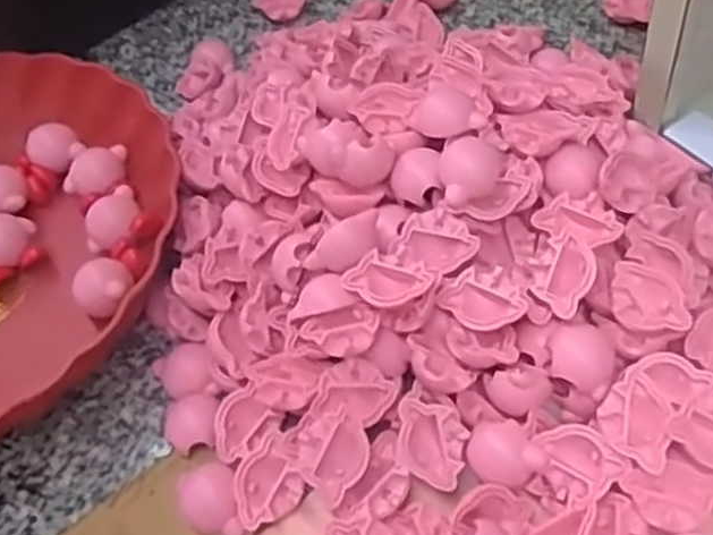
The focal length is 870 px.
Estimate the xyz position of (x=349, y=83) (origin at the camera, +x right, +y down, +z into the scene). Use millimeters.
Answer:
(-3, -93, 426)

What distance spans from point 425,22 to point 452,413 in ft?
0.85

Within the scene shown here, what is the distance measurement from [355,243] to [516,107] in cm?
10.0

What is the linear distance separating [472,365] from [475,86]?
134mm

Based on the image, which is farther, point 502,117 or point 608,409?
point 502,117

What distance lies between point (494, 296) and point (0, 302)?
257mm

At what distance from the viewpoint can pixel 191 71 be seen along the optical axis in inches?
20.35

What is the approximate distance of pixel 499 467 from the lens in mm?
354

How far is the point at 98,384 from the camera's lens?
42.4cm

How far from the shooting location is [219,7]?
0.57 meters

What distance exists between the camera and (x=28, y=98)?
499 mm

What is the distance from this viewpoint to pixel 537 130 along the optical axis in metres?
0.39

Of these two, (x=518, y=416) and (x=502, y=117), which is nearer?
(x=518, y=416)

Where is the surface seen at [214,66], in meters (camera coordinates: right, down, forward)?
(-0.085, -0.122, 0.516)

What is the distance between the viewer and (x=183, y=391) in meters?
0.41

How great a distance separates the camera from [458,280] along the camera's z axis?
373mm

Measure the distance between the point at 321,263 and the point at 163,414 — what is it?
0.11 metres

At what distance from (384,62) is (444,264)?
4.61 inches

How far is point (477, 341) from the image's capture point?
1.208 feet

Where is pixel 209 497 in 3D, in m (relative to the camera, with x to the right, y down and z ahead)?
(-0.060, 0.093, 0.375)
